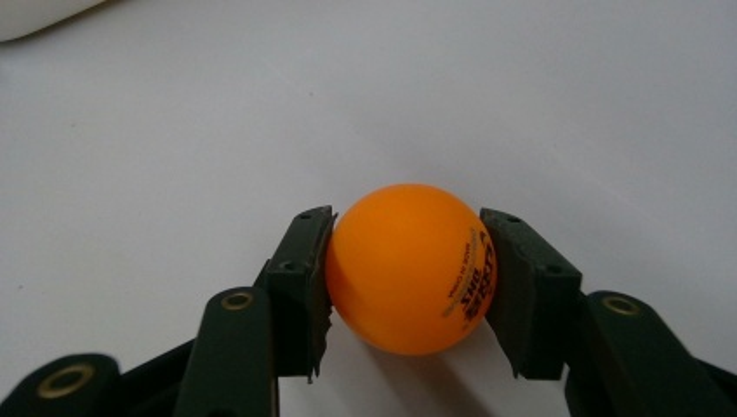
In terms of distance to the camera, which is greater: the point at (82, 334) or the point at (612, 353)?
The point at (82, 334).

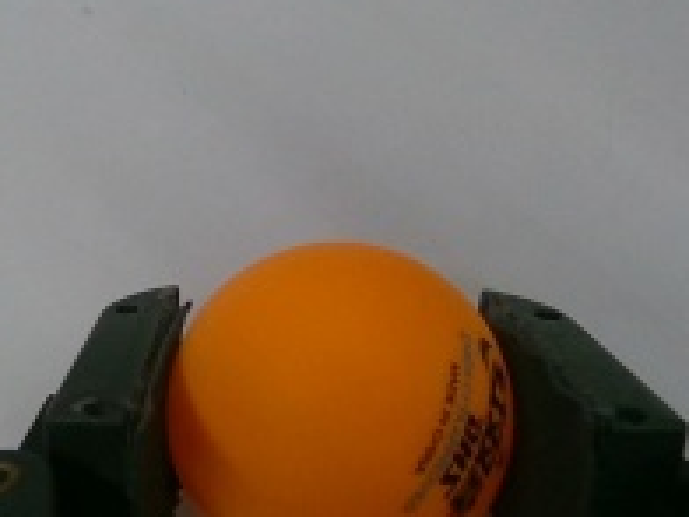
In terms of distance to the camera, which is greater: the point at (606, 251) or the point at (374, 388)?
The point at (606, 251).

